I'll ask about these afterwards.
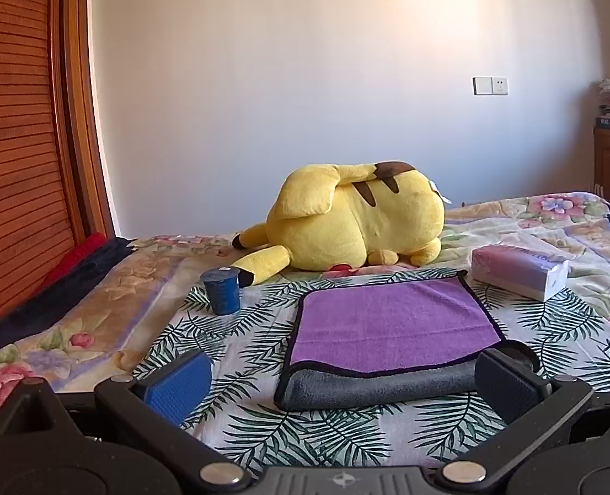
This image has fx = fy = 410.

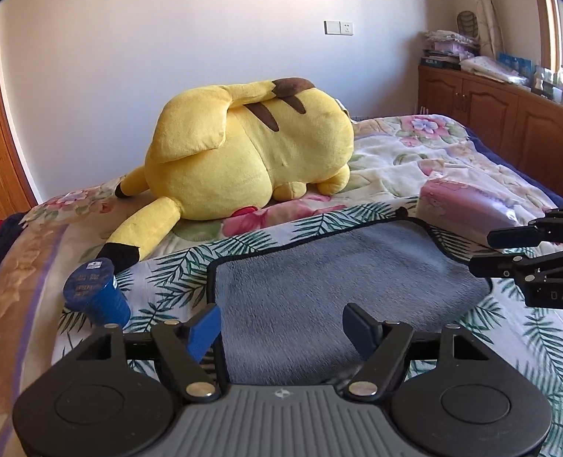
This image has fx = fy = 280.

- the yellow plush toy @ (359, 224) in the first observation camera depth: 0.861 metres
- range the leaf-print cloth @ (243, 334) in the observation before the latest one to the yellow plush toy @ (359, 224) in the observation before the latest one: 0.371 metres
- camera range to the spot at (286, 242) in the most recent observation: 0.368 metres
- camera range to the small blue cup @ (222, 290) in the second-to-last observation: 0.665 metres
